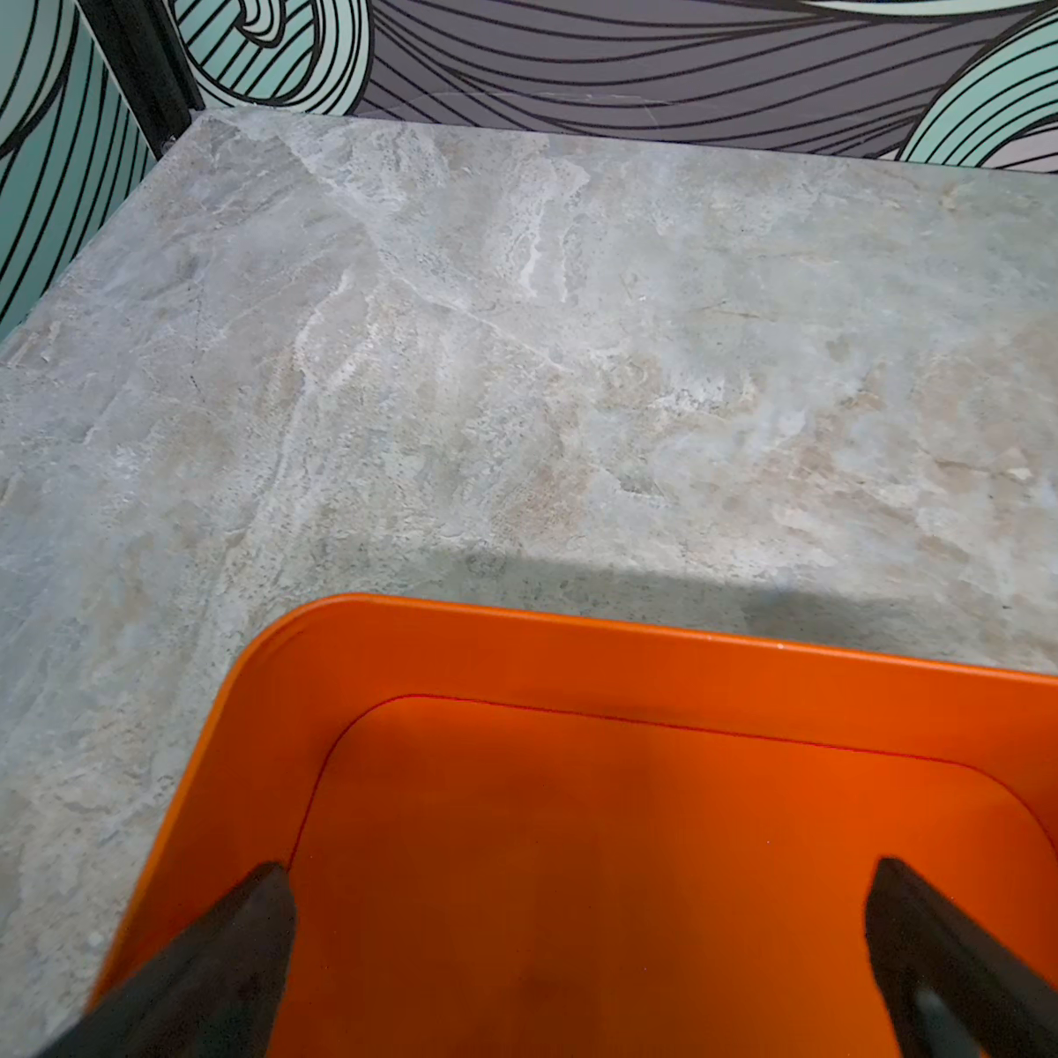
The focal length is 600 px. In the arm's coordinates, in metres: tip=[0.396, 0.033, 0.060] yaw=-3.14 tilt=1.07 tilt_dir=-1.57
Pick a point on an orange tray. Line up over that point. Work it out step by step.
Orange tray: at (582, 821)
Spot straight below the gripper: (571, 919)
Offset right in the image ≈ 0.002 m
Offset up in the image ≈ 0.020 m
Image right, in the arm's axes = (cos(yaw), sin(yaw)) = (cos(-3.14), sin(-3.14)) = (-1.000, -0.002)
Image up, in the arm's axes = (-sin(yaw), cos(yaw)) = (0.002, -1.000)
Move = offset right × image right + offset up × image up = 0.002 × (-1.000, -0.002) + 0.020 × (0.002, -1.000) = (-0.002, -0.020) m
Target = tip + move = (0.396, 0.033) + (-0.002, -0.020) = (0.394, 0.013) m
Length of the move = √((-0.002)² + (-0.020)²) = 0.02010 m
Lined up already (within 0.02 m)? 0.02010 ≥ 0.02, so no
